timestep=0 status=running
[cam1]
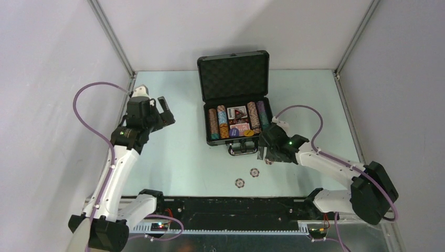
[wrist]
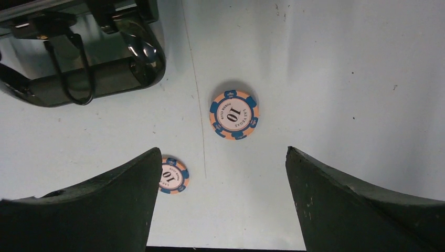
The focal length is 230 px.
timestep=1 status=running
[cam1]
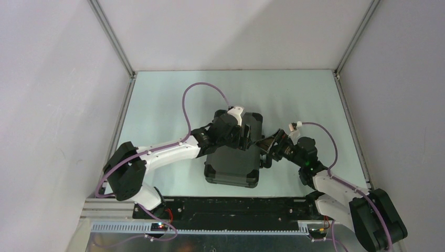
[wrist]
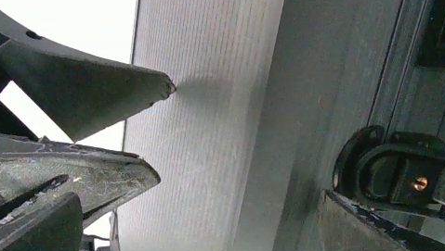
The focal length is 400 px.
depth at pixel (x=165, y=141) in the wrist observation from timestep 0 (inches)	8.1
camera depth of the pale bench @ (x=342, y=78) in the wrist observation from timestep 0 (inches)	6.7
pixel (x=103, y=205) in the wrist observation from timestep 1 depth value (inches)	6.4
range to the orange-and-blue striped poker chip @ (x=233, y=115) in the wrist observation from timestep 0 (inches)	7.2
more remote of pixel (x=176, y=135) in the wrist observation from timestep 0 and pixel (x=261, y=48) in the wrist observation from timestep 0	pixel (x=176, y=135) in the wrist observation from timestep 0
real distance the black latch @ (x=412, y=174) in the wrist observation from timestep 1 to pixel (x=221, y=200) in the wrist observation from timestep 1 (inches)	2.9
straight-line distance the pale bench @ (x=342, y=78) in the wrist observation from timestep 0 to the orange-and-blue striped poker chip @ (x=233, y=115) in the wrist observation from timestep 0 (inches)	3.4
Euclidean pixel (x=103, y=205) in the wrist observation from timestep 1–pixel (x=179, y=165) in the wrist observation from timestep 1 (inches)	2.2
